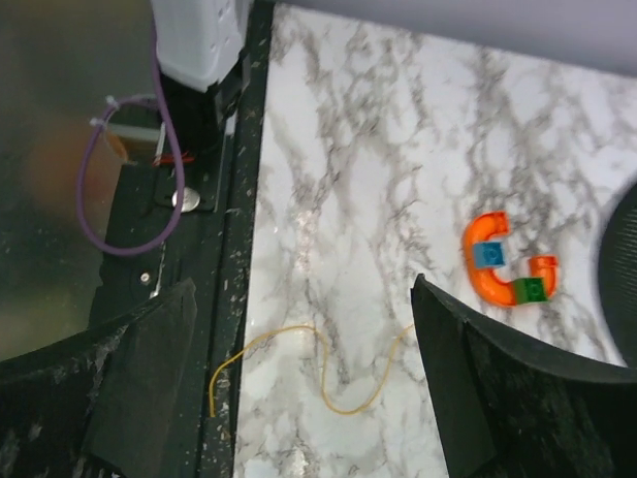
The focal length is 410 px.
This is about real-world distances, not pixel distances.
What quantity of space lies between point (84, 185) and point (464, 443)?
1.579 feet

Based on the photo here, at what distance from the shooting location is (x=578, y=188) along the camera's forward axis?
0.615 metres

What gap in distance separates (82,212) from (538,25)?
29.12 inches

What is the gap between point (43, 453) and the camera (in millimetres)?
69

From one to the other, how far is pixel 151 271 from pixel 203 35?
0.250 meters

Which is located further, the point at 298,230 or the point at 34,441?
the point at 298,230

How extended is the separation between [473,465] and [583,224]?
0.619 metres

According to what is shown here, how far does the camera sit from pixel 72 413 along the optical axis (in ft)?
0.250

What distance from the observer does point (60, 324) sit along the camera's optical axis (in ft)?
1.336

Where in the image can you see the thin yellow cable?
(349, 412)

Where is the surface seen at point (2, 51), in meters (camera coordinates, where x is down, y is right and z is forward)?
(-0.229, -0.385, 0.489)

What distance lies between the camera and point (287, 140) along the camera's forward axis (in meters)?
0.535

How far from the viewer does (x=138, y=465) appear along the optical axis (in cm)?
10.3

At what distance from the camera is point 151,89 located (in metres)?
0.515

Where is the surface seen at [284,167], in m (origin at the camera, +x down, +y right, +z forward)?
(-0.091, -0.044, 0.520)

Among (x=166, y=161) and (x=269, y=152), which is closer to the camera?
(x=166, y=161)

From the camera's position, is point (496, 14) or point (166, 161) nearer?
point (166, 161)

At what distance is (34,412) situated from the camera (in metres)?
0.066
